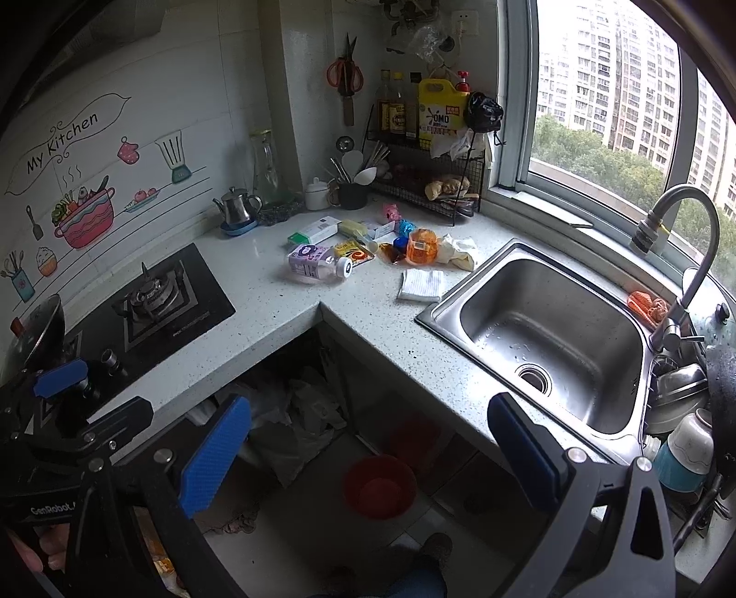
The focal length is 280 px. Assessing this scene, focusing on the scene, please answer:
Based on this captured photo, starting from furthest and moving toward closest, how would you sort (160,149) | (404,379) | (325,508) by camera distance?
(325,508) → (160,149) → (404,379)

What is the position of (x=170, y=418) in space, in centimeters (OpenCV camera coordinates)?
(-35.0, 18.3, 37.3)

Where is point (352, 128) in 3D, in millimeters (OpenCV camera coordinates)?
(-61, -591, 752)

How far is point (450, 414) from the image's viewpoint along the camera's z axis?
35.0 cm

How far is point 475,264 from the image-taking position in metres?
0.55

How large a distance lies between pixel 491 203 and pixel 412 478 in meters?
0.84

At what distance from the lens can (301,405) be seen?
0.89 m

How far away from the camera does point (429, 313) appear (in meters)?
0.46

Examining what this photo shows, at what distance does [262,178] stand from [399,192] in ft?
1.35

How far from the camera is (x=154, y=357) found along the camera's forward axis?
0.41 m

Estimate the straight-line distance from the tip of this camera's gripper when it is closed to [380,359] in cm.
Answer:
30.3

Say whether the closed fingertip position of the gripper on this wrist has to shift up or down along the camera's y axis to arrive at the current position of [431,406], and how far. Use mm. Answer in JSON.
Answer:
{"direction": "down", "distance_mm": 95}

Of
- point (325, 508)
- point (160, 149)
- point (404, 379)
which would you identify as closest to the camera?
point (404, 379)

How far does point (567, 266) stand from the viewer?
55.9cm

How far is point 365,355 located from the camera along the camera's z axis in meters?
0.46

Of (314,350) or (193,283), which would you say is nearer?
(193,283)

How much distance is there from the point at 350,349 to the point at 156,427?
396 mm

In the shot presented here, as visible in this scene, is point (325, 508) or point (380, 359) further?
point (325, 508)

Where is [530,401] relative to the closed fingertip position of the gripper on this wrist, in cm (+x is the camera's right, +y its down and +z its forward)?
(22.4, 8.7, 20.9)

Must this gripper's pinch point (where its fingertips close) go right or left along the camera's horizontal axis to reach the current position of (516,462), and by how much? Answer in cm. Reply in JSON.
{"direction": "right", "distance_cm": 5.0}

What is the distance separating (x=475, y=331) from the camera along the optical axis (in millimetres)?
635

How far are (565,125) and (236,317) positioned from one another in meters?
0.94

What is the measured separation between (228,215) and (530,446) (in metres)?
0.84

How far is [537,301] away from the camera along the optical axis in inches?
24.82

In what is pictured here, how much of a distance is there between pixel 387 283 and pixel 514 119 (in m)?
0.59

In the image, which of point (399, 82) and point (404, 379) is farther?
point (399, 82)

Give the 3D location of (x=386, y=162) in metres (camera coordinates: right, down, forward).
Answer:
(0.047, -0.483, 0.801)
